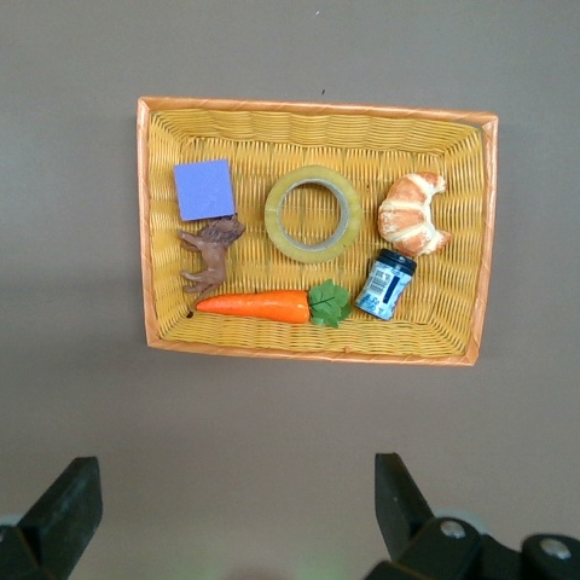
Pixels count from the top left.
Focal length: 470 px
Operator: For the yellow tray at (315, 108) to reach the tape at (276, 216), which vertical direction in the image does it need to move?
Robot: down
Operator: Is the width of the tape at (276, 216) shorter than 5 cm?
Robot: Nope
